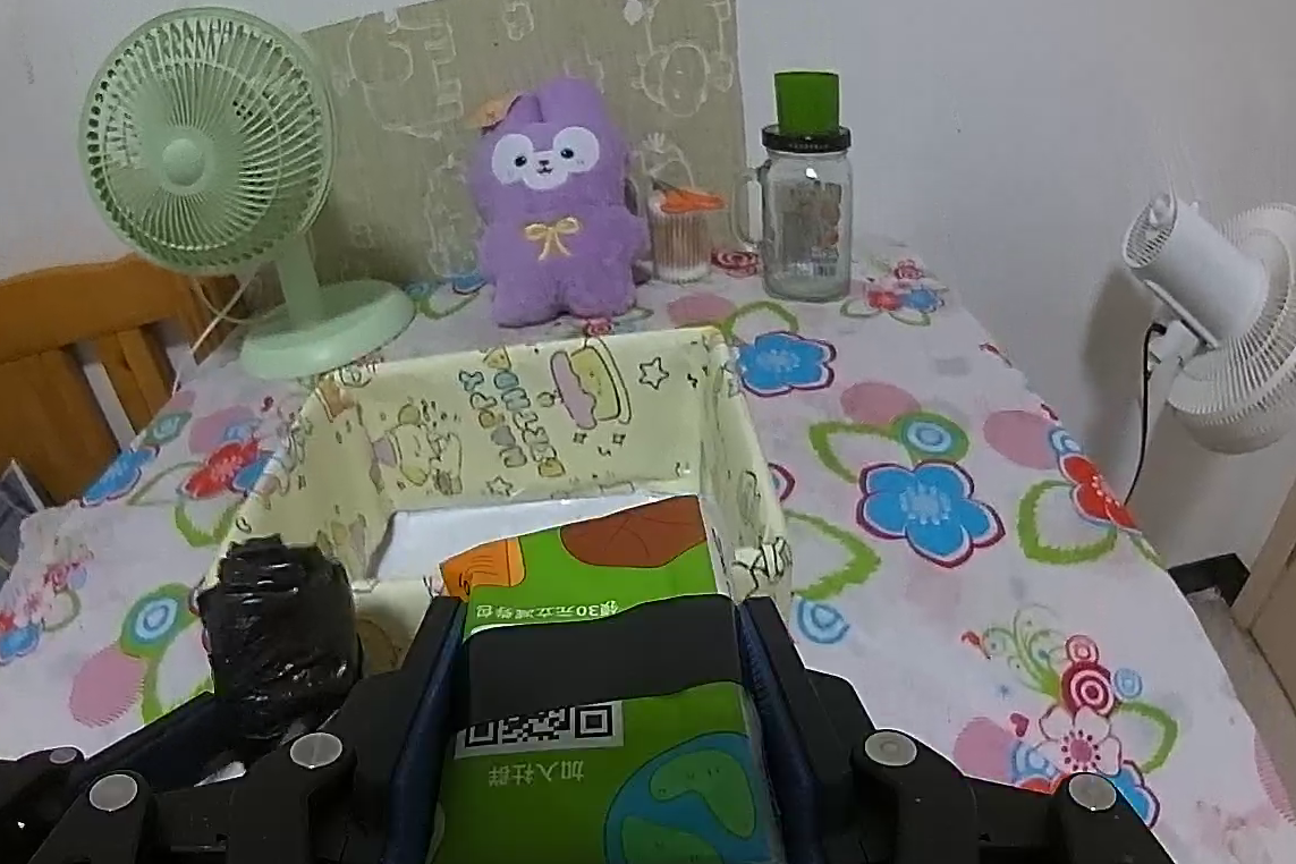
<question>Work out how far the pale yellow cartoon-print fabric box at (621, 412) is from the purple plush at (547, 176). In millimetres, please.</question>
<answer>291 millimetres</answer>
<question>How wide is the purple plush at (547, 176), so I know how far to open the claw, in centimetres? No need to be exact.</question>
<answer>12 centimetres</answer>
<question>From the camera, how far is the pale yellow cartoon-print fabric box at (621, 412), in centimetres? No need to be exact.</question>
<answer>33 centimetres</answer>
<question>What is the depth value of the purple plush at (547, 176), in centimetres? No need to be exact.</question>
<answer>54 centimetres</answer>
